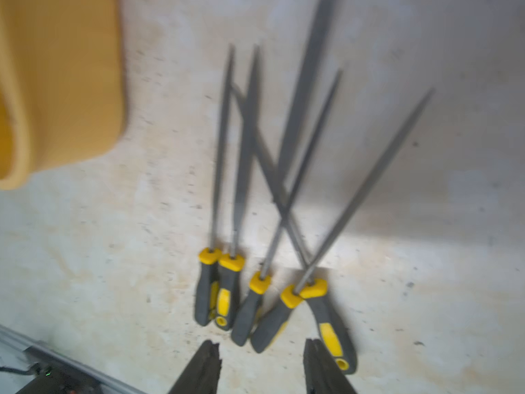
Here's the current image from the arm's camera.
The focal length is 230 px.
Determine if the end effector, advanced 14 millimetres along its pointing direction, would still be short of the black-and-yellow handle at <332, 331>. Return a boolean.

True

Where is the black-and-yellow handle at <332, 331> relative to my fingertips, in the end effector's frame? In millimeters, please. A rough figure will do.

41 millimetres right, 36 millimetres down and 32 millimetres forward

